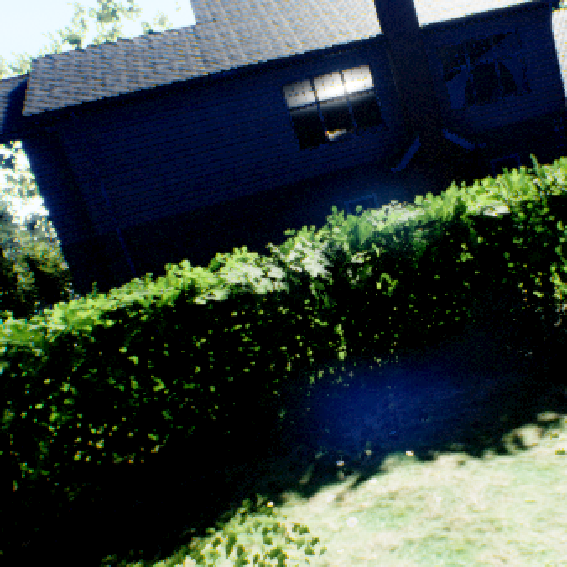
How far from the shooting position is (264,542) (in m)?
4.74

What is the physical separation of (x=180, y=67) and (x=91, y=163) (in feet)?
12.2

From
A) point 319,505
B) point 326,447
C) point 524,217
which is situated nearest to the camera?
point 319,505

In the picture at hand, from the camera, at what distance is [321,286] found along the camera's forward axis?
6.67 m

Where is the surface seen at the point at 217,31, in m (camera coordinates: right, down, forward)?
(-1.93, -7.98, 17.86)

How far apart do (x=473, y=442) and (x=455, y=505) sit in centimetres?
124

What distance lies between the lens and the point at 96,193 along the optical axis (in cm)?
1630

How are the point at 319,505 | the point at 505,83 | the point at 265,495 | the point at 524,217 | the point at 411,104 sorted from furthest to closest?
the point at 505,83
the point at 411,104
the point at 524,217
the point at 265,495
the point at 319,505

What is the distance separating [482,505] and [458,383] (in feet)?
8.85

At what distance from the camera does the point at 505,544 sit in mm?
3712

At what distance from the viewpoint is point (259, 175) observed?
16428 millimetres

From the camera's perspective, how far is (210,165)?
53.6 ft

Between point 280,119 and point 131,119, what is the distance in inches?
162

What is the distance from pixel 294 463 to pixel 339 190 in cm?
1170

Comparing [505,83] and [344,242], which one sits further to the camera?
[505,83]

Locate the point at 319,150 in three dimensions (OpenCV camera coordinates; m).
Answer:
(1.20, -4.04, 16.42)

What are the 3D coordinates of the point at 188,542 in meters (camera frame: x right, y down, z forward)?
(-0.85, 2.46, 5.26)

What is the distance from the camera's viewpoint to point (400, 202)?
16675 mm

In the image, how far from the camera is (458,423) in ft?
19.3

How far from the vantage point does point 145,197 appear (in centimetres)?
1636

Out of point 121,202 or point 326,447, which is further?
point 121,202

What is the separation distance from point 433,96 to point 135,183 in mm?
9093

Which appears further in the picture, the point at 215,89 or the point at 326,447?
the point at 215,89
